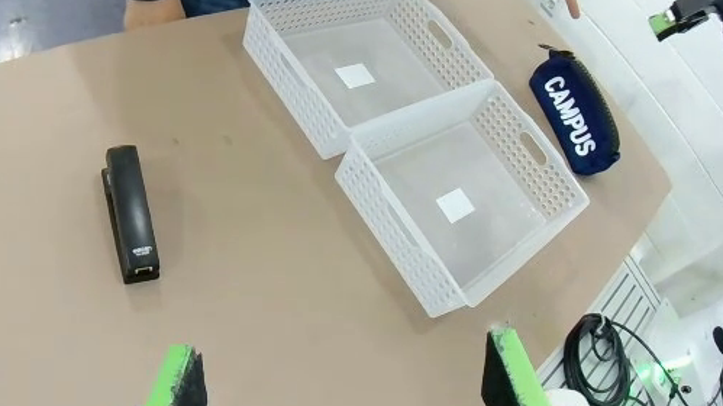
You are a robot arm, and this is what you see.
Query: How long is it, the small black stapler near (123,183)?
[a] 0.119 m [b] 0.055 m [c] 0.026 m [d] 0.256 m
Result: a
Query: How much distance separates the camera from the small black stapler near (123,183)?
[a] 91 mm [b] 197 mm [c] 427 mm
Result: c
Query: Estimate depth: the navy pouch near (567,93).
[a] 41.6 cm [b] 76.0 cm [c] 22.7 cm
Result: b
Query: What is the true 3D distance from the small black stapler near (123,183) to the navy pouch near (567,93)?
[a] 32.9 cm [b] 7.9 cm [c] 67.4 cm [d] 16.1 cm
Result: c
